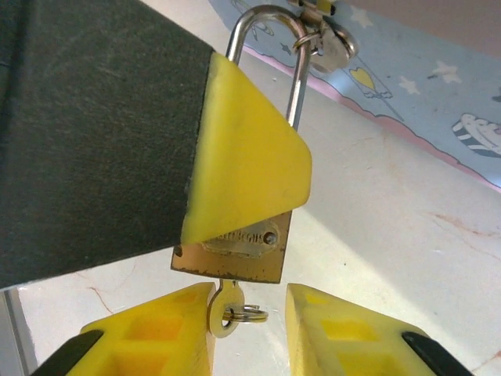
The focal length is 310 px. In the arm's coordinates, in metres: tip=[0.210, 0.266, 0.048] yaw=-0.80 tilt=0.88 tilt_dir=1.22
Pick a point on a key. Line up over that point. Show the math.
Key: at (221, 312)
Where the gripper would land: (253, 298)
Gap right in the image ~ -0.001 m
Gap up in the image ~ -0.004 m
Image right, in the arm's axes = (cos(yaw), sin(yaw)) = (cos(-0.80), sin(-0.80)) = (0.697, -0.717)
Image up, in the arm's axes = (-sin(yaw), cos(yaw)) = (0.717, 0.697)
Move = gap right * image right + gap up * image up = -0.001 * (0.697, -0.717) + (-0.004) * (0.717, 0.697) = (-0.004, -0.002) m
Target = tip + move = (0.210, 0.266) + (-0.004, -0.002) = (0.206, 0.264) m
Distance to move = sqrt((-0.004)**2 + (-0.002)**2) = 0.004 m
Lined up to begin with (within 0.02 m)? 0.004 < 0.02, so yes
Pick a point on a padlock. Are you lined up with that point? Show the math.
Padlock: at (243, 254)
Where the gripper would land: (253, 298)
Gap right in the image ~ 0.007 m (measured parallel to the ground, though from here the point appears left of the landing spot)
Gap up in the image ~ 0.011 m
Image right, in the arm's axes = (cos(yaw), sin(yaw)) = (cos(-0.80), sin(-0.80)) = (0.697, -0.717)
Image up, in the arm's axes = (-sin(yaw), cos(yaw)) = (0.717, 0.697)
Move = gap right * image right + gap up * image up = 0.007 * (0.697, -0.717) + 0.011 * (0.717, 0.697) = (0.013, 0.003) m
Target = tip + move = (0.210, 0.266) + (0.013, 0.003) = (0.223, 0.269) m
Distance to move = sqrt(0.013**2 + 0.003**2) = 0.013 m
Lined up (within 0.02 m)? 0.013 < 0.02, so yes
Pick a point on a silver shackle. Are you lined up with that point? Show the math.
Silver shackle: at (266, 32)
Where the gripper would land: (253, 298)
Gap right in the image ~ 0.007 m
Gap up in the image ~ 0.095 m
Image right, in the arm's axes = (cos(yaw), sin(yaw)) = (cos(-0.80), sin(-0.80)) = (0.697, -0.717)
Image up, in the arm's axes = (-sin(yaw), cos(yaw)) = (0.717, 0.697)
Move = gap right * image right + gap up * image up = 0.007 * (0.697, -0.717) + 0.095 * (0.717, 0.697) = (0.073, 0.061) m
Target = tip + move = (0.210, 0.266) + (0.073, 0.061) = (0.283, 0.327) m
Distance to move = sqrt(0.073**2 + 0.061**2) = 0.095 m
Lined up (within 0.02 m)? 0.095 >= 0.02, so no
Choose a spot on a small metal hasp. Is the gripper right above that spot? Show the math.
Small metal hasp: at (333, 43)
Where the gripper would land: (253, 298)
Gap right in the image ~ 0.034 m
Gap up in the image ~ 0.066 m
Image right, in the arm's axes = (cos(yaw), sin(yaw)) = (cos(-0.80), sin(-0.80)) = (0.697, -0.717)
Image up, in the arm's axes = (-sin(yaw), cos(yaw)) = (0.717, 0.697)
Move = gap right * image right + gap up * image up = 0.034 * (0.697, -0.717) + 0.066 * (0.717, 0.697) = (0.071, 0.022) m
Target = tip + move = (0.210, 0.266) + (0.071, 0.022) = (0.281, 0.288) m
Distance to move = sqrt(0.071**2 + 0.022**2) = 0.074 m
Lined up (within 0.02 m)? 0.074 >= 0.02, so no
